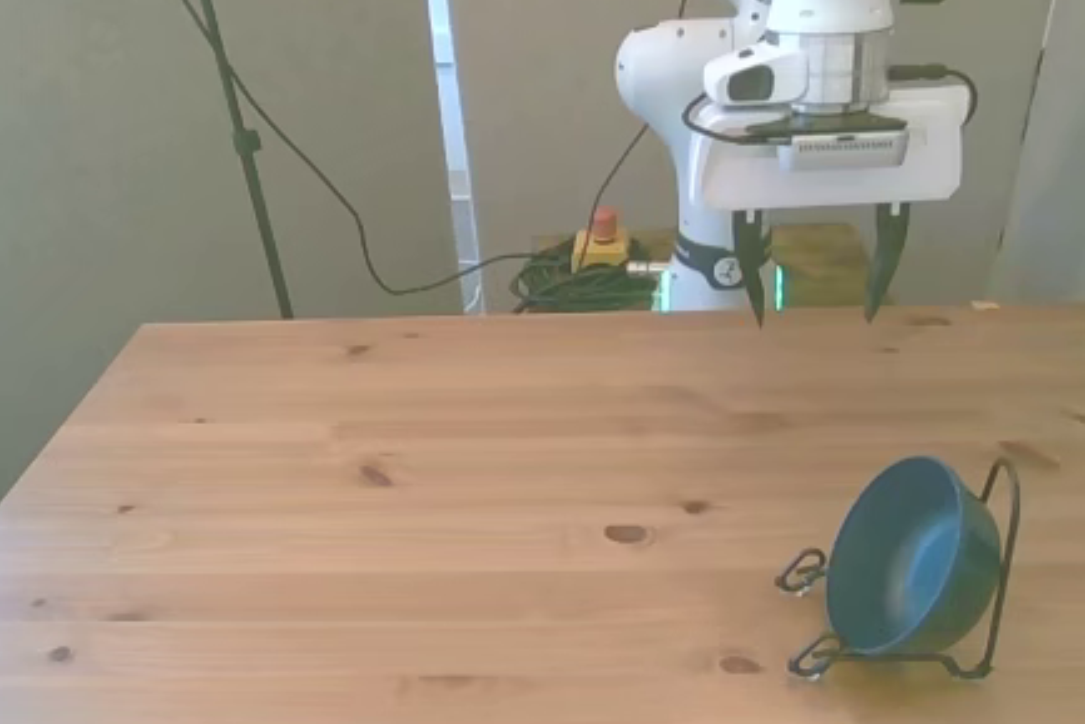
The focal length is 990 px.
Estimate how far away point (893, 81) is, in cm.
69.7
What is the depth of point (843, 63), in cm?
65.5
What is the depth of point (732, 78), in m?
0.678
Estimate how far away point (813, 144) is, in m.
0.708
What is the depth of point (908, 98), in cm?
69.5
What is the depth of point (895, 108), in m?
0.694
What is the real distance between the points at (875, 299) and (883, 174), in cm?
10.1
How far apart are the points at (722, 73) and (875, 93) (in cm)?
10.5
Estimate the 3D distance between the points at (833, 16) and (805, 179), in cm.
11.6
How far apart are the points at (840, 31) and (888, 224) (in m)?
0.156
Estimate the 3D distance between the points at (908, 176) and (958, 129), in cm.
4.6
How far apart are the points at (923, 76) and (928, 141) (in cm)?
4.5
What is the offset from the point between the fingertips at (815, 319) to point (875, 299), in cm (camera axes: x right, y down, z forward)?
4.2, -1.4, -2.1
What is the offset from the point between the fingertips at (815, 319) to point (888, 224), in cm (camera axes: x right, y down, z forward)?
4.3, -6.8, -4.9
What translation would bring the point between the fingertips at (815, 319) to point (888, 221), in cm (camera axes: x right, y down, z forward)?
4.2, -7.0, -4.9
